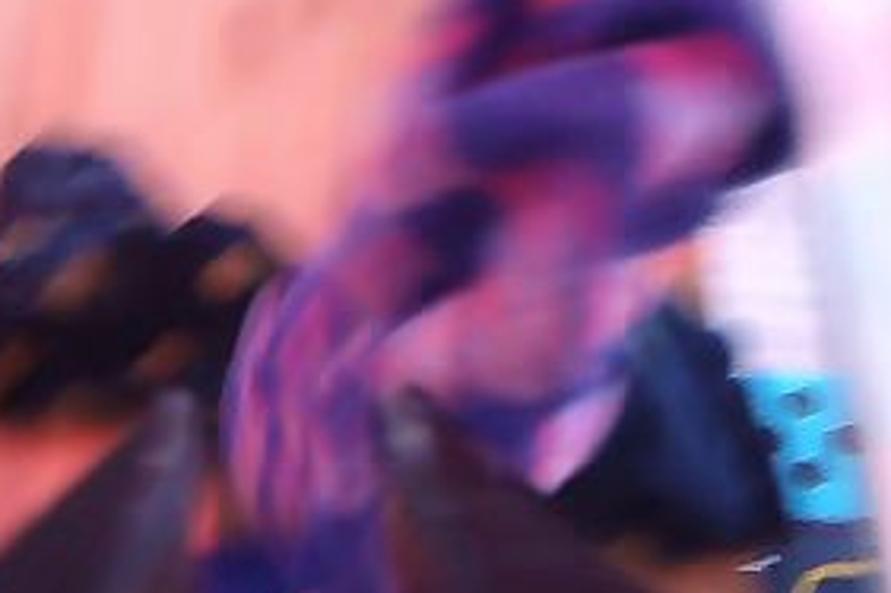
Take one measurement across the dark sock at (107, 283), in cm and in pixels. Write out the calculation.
True size ≈ 7.6 cm
Edges: (43, 416), (147, 202)
Apparent size = √((147 − 43)² + (416 − 202)²) = 238 px
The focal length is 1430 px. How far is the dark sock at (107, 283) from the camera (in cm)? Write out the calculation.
Distance = focal length × true size ÷ apparent size = 1430 × 7.6 ÷ 238 = 45.7 cm
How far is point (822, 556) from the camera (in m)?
0.440
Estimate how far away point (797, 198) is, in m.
0.507
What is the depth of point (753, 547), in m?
0.438
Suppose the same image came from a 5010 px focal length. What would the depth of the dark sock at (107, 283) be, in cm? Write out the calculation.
Distance = focal length × true size ÷ apparent size = 5010 × 7.6 ÷ 238 = 160.0 cm
